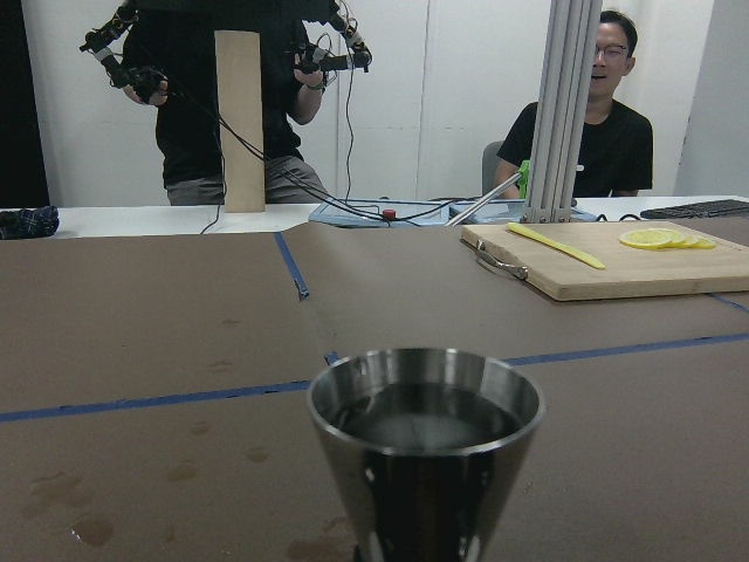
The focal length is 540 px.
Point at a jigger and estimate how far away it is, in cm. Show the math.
Pixel: (423, 491)
Endpoints: (325, 454), (524, 454)
Size in the image = 524 − 325 = 199 px
Actual size ≈ 6.3 cm
Depth = focal length × actual size / size in the image = 540 × 6.3 / 199 = 17.1 cm
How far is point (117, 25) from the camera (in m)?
1.24
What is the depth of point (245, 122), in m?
1.23
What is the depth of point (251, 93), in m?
1.22
